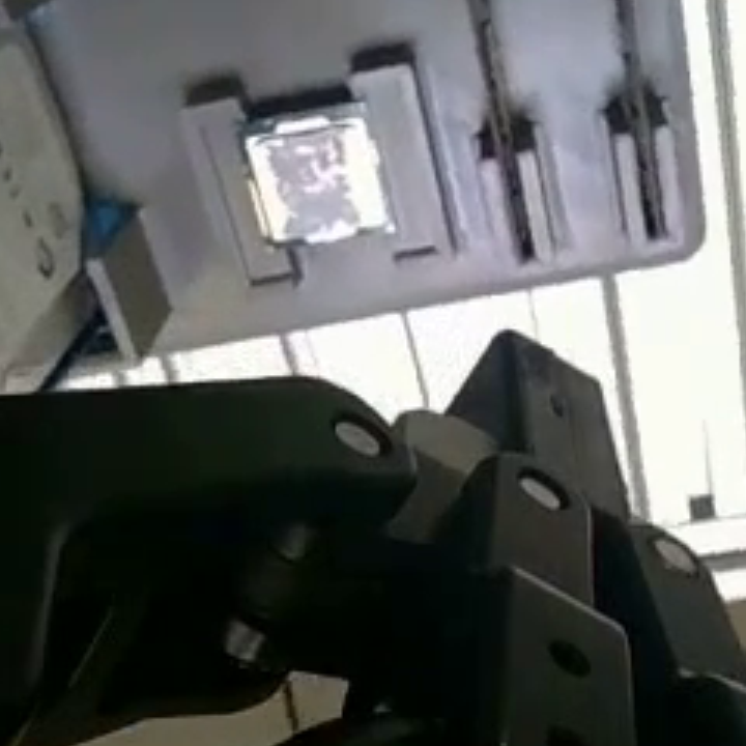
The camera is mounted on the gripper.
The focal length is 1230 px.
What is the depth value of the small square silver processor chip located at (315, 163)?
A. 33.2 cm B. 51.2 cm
A.
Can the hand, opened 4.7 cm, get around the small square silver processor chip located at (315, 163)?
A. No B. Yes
B.
